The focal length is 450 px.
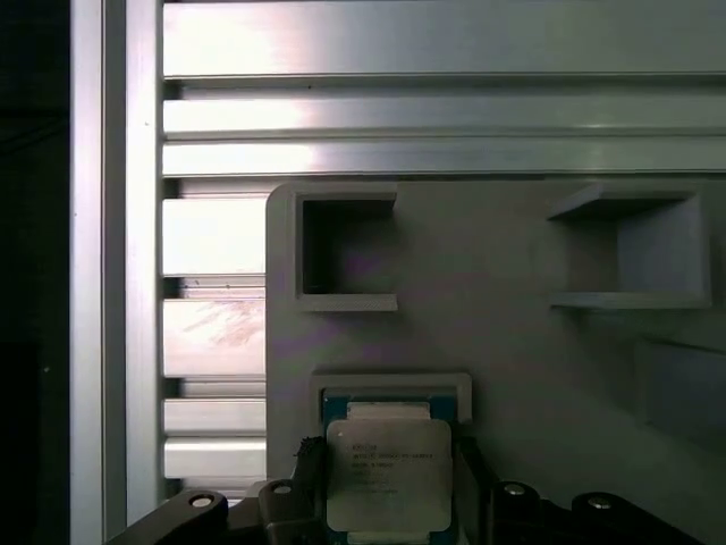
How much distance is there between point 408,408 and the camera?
15.6 centimetres

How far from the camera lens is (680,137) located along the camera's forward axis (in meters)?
0.179

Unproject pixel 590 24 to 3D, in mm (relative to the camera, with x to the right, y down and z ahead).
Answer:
(92, -103, 179)

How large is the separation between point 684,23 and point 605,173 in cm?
6.9

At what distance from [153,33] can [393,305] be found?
0.491ft

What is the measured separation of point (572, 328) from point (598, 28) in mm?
121

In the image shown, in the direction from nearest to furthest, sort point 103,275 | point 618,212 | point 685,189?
point 685,189
point 618,212
point 103,275

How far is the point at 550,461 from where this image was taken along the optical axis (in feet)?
0.558

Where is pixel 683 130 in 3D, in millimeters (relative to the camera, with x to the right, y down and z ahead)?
(130, -60, 179)

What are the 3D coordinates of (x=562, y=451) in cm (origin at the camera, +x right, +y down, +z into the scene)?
(7.6, 6.6, 17.0)

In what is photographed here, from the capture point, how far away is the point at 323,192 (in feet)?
0.446

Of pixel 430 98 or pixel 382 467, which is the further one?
pixel 430 98

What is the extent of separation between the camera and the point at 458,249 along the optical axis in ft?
0.566

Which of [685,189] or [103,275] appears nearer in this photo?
[685,189]

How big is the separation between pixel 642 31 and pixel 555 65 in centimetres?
3.8

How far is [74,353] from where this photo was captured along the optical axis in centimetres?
17.7

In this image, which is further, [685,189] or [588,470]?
[588,470]

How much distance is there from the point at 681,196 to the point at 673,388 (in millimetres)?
66

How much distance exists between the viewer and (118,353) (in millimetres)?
179

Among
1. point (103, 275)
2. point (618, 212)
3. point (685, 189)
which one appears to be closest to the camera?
point (685, 189)

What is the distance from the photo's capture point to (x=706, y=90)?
0.180m

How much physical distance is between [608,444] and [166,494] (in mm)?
174

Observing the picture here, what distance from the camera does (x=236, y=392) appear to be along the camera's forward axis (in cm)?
17.9
